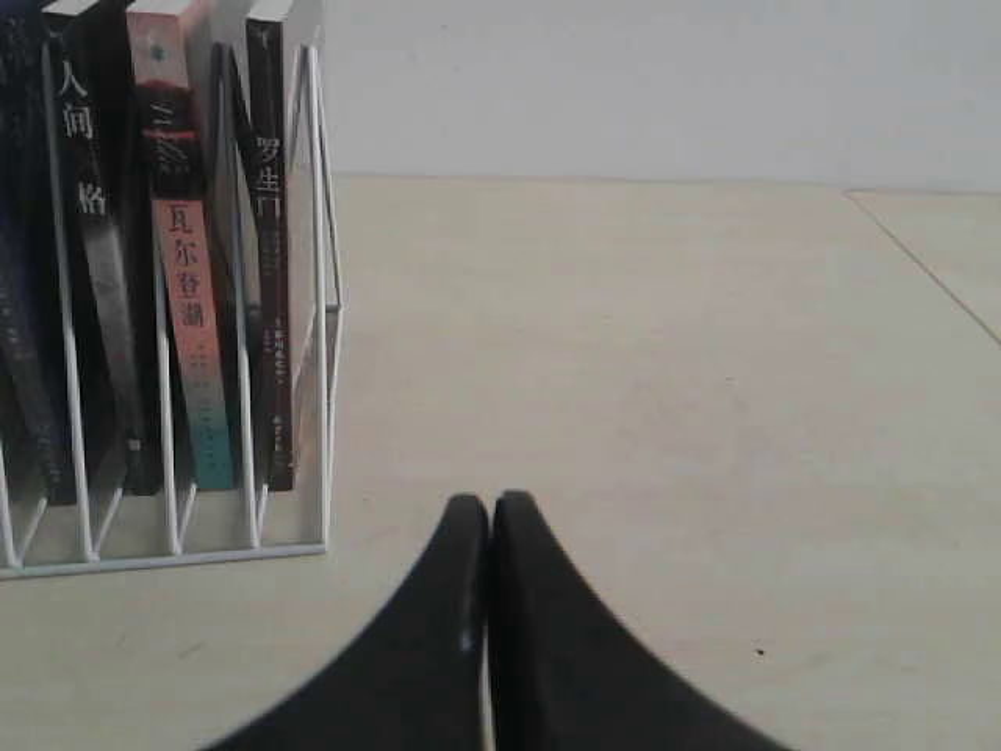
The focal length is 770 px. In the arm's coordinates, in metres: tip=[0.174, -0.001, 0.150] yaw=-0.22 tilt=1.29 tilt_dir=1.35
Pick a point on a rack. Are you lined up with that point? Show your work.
Rack: pixel (113, 531)
Spot straight below the gripper: below the picture
Offset right in the picture ≈ -0.164 m
Offset up in the picture ≈ 0.150 m
Picture right, in the arm's axes = (cos(yaw), sin(yaw)) = (cos(-0.22), sin(-0.22)) = (0.976, -0.218)
Picture up, in the arm's axes = (-sin(yaw), cos(yaw)) = (0.218, 0.976)
Move = offset right · picture right + offset up · picture up = -0.164 · (0.976, -0.218) + 0.150 · (0.218, 0.976) = (-0.127, 0.182) m
Goal = tip + move = (0.174, -0.001) + (-0.127, 0.182) = (0.047, 0.181) m
Length of the move = √((-0.127)² + 0.182²) = 0.222 m
Lined up (within 0.02 m)? 0.222 ≥ 0.02, so no
